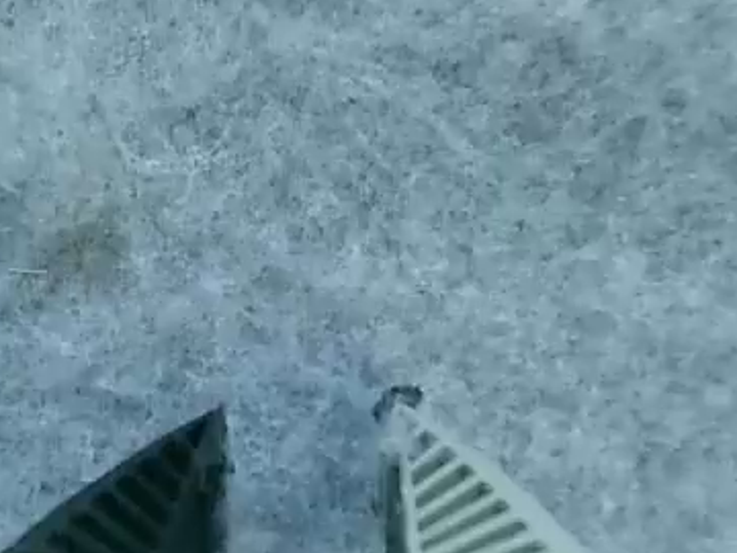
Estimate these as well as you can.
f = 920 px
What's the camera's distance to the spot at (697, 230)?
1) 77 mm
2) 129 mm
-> 2
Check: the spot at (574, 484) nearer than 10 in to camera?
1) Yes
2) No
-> 1
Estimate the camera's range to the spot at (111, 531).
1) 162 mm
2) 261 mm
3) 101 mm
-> 3
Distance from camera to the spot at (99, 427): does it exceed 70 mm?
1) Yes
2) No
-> 1
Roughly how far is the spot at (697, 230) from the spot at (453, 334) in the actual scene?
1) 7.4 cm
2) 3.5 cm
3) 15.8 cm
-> 2
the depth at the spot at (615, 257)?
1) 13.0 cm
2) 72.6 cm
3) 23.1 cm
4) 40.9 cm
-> 1
